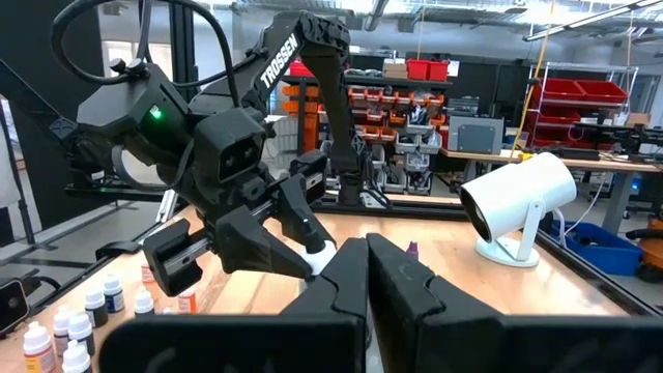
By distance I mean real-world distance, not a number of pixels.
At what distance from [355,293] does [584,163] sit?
9.201 ft

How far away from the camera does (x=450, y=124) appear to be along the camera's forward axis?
223.5cm

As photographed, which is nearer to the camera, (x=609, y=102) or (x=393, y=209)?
(x=393, y=209)

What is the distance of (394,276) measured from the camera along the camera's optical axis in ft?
0.249

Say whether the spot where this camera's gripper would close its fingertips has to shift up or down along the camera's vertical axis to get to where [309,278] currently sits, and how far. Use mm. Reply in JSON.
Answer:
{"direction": "down", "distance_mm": 46}

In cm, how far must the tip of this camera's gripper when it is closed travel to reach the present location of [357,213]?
63.7

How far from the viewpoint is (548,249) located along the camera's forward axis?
61.5cm

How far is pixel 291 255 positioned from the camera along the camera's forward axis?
0.248m

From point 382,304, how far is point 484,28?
533.8cm

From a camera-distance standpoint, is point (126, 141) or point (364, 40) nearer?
point (126, 141)

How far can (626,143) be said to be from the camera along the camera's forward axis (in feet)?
10.156

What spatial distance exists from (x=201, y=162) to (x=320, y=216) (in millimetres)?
467

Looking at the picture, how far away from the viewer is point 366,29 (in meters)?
4.592

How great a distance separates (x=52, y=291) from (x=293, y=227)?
0.343m

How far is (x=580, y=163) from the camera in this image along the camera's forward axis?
2282 mm

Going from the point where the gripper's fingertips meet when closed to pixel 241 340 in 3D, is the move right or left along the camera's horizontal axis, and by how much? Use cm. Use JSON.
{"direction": "left", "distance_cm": 2.0}

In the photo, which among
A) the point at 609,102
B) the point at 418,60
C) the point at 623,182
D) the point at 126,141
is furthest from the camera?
the point at 609,102

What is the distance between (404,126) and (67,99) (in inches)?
96.56

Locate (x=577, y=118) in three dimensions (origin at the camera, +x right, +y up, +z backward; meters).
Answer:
(2.639, 0.756, -3.616)

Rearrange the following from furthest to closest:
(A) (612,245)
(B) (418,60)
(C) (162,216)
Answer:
(A) (612,245) > (B) (418,60) > (C) (162,216)

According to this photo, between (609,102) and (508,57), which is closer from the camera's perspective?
(609,102)

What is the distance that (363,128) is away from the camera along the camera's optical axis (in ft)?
7.482

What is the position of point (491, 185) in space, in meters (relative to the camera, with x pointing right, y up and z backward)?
(0.255, 0.004, -0.542)

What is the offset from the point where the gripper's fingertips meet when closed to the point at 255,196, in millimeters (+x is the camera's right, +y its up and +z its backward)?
(-77, 12, -179)

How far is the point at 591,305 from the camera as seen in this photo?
45.5 centimetres

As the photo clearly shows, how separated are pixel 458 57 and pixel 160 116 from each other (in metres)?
4.867

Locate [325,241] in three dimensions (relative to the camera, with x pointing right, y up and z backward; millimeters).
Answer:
(-6, -41, -259)
